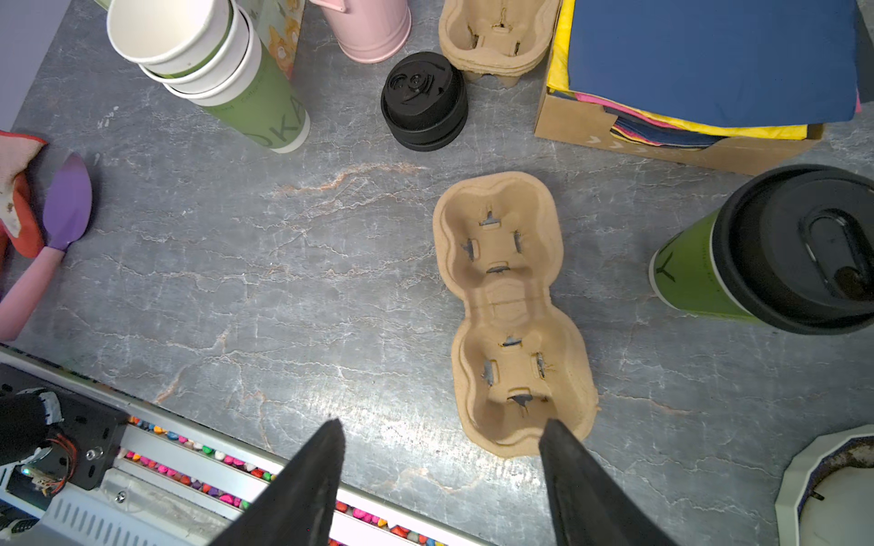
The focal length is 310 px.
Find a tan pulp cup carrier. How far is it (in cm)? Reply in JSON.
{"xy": [496, 35], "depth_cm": 32.7}
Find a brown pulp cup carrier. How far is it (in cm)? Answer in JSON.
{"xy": [520, 361], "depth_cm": 28.1}
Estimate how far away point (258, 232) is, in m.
0.342
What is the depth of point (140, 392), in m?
0.330
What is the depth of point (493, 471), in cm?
27.1
